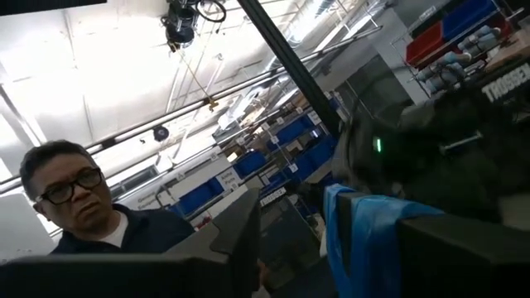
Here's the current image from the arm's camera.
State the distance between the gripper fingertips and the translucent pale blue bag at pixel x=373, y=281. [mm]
50 millimeters

